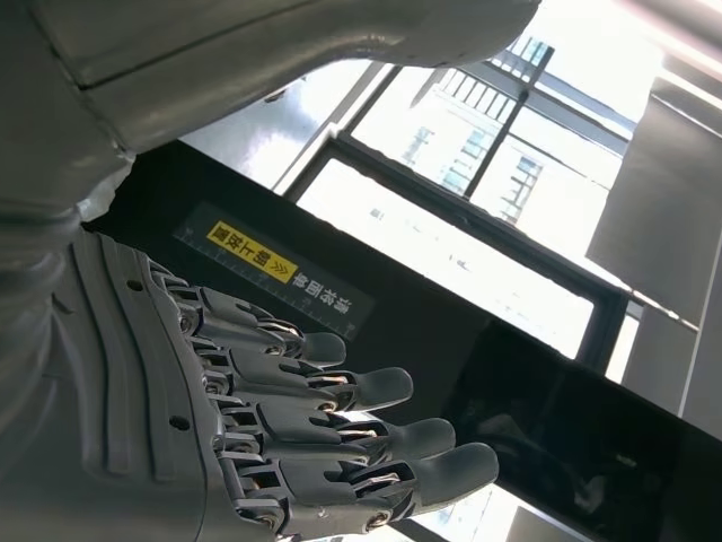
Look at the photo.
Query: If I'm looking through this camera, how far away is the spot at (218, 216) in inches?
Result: 18.4 inches.
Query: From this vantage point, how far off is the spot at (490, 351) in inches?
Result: 17.2 inches.
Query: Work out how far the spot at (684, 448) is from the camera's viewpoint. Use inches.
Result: 16.0 inches.
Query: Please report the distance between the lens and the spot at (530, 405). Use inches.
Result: 16.5 inches.
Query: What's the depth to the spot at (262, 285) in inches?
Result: 17.7 inches.
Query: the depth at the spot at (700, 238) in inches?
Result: 99.4 inches.
